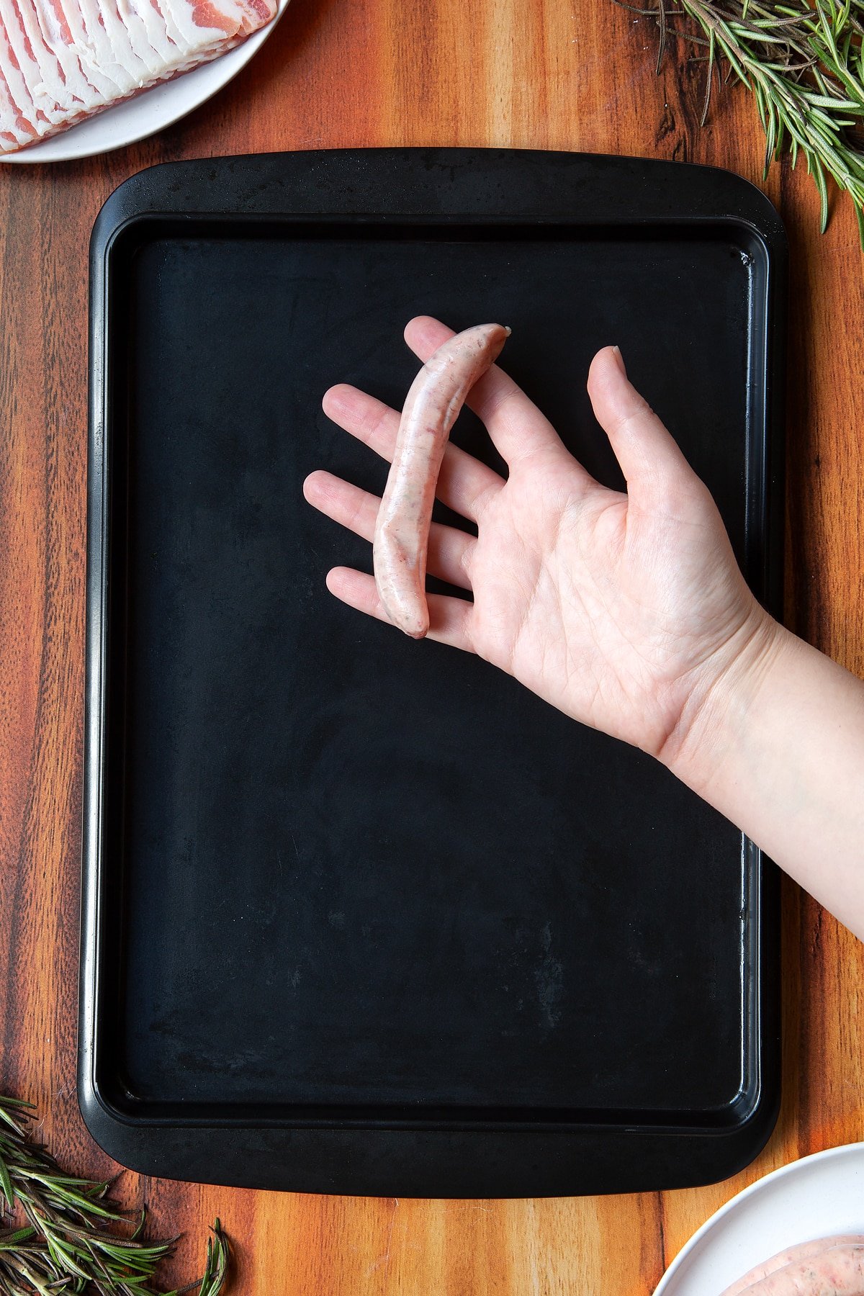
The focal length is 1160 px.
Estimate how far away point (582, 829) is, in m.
0.472
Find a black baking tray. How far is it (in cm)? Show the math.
Position in the image: (367, 764)
Opposite edges: (390, 149), (413, 1191)
Size in the image = √((413 - 390)² + (1191 - 149)²) = 1042 px
True size ≈ 42.3 cm
Distance from the camera = focal length · true size / size in the image = 1160 · 42.3 / 1042 = 47.1 cm
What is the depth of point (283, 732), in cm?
47.2
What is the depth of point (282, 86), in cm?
47.9
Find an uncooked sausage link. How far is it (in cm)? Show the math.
Position in the image: (424, 469)
Opposite edges: (387, 615), (465, 330)
Size in the image = √((465 - 387)² + (615 - 330)²) = 295 px
True size ≈ 10.9 cm
Distance from the camera = focal length · true size / size in the image = 1160 · 10.9 / 295 = 42.9 cm
